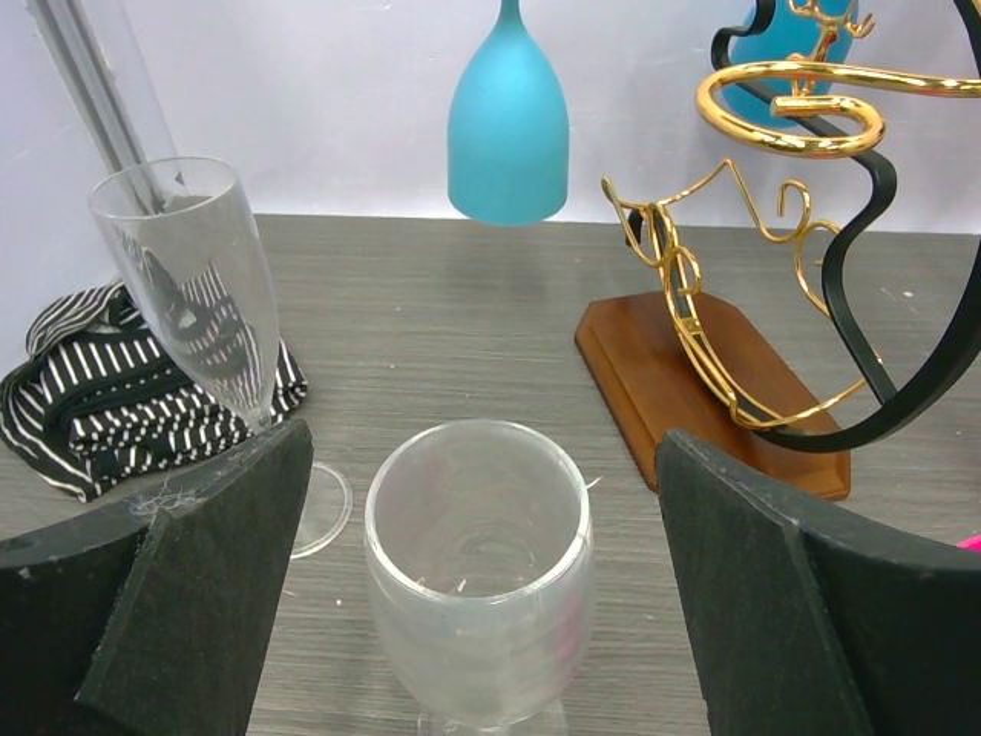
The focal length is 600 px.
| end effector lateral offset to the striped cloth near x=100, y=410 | Left 26.1 cm |
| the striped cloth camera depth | 40.0 cm |
